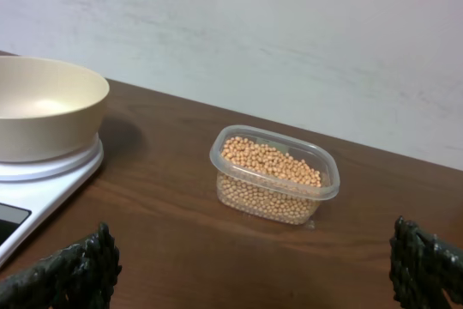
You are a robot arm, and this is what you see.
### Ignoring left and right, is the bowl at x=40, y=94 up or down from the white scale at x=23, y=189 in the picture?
Up

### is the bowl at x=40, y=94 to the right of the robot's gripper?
No

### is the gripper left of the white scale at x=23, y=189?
No

